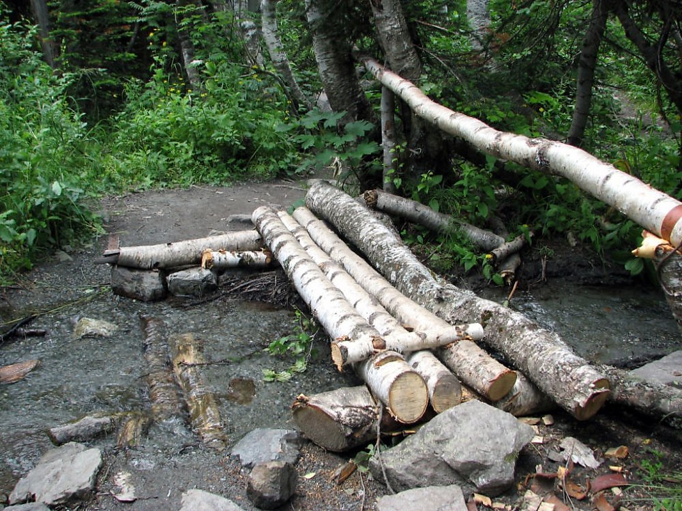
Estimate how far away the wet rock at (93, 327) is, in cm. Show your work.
Edge pixels: (74, 329), (118, 326)
Actual size ≈ 36.0 cm
Apparent size = sqrt((118 - 74)^2 + (329 - 326)^2) = 44 px
Focal length ≈ 550 px
Distance = focal length * actual size / apparent size = 550 * 36.0 / 44 = 450.0 cm
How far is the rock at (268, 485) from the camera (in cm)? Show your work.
Edge pixels: (246, 484), (296, 484)
Actual size ≈ 24.3 cm
Apparent size = 296 - 246 = 50 px
Distance = focal length * actual size / apparent size = 550 * 24.3 / 50 = 267.3 cm
